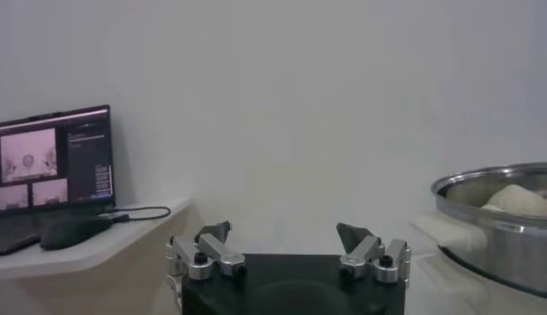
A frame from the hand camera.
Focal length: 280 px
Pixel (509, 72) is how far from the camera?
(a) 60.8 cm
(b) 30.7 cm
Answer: (a) 60.8 cm
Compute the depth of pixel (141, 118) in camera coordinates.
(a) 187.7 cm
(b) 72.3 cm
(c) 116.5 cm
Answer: (b) 72.3 cm
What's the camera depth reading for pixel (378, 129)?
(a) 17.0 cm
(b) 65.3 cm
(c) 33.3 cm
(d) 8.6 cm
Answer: (b) 65.3 cm
